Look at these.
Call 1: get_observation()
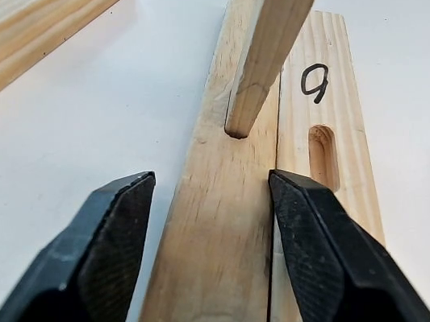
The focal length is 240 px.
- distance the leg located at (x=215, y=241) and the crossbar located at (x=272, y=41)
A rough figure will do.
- Approx. 0.07 metres.
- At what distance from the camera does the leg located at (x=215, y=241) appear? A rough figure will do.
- Approx. 0.09 metres.
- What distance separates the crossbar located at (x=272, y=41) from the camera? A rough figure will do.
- Approx. 0.07 metres.
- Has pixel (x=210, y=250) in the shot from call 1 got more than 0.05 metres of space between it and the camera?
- Yes.
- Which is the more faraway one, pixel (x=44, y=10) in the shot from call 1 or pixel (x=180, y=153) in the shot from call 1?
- Pixel (x=44, y=10) in the shot from call 1.
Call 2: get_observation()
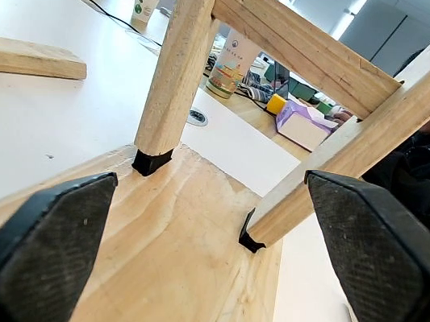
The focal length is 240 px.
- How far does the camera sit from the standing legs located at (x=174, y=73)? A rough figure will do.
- Approx. 0.15 metres.
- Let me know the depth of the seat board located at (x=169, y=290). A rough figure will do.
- Approx. 0.13 metres.
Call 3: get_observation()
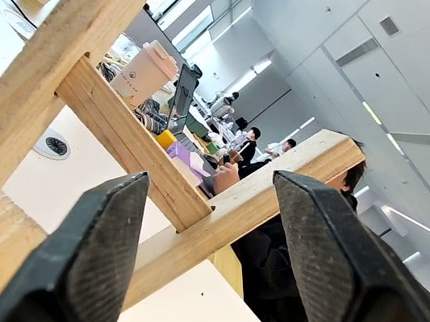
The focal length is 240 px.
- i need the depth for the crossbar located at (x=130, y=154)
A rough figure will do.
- Approx. 0.15 metres.
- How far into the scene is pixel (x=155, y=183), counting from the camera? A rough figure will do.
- Approx. 0.15 metres.
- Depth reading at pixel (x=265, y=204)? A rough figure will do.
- Approx. 0.14 metres.
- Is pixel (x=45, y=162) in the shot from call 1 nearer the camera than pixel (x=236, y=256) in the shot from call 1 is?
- No.
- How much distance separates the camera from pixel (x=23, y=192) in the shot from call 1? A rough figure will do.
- Approx. 0.10 metres.
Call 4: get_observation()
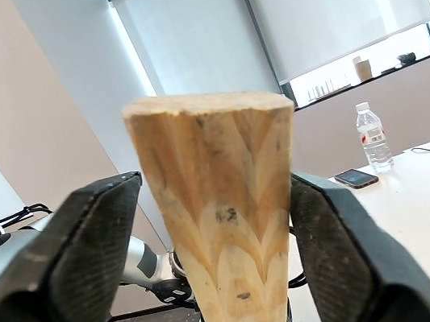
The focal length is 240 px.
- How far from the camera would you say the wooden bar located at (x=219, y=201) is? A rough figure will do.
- Approx. 0.08 metres.
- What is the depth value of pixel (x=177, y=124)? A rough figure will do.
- Approx. 0.07 metres.
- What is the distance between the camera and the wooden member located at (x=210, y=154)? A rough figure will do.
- Approx. 0.07 metres.
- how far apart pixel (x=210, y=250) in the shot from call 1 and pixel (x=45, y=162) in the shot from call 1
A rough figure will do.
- Approx. 0.09 metres.
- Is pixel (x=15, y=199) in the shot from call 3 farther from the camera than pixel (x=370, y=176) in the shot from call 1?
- Yes.
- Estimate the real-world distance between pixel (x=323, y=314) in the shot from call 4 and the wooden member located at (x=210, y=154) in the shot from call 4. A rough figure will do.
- Approx. 0.06 metres.
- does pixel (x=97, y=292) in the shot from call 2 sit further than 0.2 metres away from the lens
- No.
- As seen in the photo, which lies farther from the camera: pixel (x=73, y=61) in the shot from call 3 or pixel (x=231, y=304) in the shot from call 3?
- Pixel (x=231, y=304) in the shot from call 3.
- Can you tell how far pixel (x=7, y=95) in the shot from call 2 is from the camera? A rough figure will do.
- Approx. 0.19 metres.
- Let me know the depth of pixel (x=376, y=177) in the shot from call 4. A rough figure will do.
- Approx. 0.77 metres.
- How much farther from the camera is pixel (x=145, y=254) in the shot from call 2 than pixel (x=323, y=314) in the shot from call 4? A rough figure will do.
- 0.07 metres.
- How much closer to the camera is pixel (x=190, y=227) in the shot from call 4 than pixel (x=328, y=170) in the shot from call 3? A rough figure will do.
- 0.06 metres.
